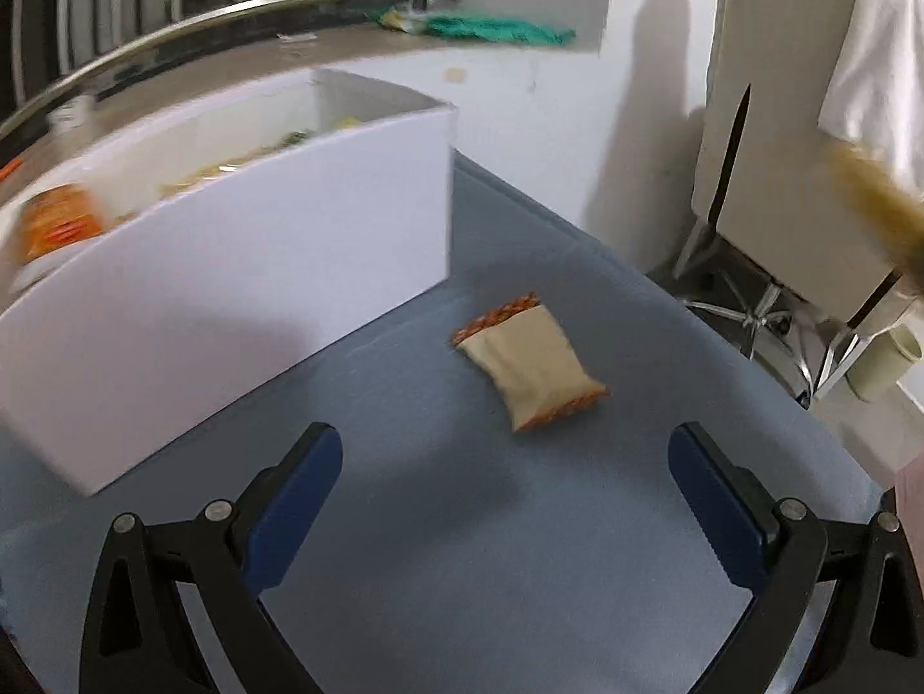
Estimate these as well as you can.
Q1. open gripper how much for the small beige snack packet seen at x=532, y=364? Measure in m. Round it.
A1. Close to 0.05 metres.

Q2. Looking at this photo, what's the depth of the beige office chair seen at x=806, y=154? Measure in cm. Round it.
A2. 44 centimetres, roughly.

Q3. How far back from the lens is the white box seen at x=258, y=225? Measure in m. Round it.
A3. The depth is 0.14 metres.

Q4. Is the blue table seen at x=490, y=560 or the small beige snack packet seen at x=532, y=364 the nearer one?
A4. The closer one is the blue table.

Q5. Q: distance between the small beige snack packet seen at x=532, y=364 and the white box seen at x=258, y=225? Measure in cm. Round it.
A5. Estimated: 15 centimetres.

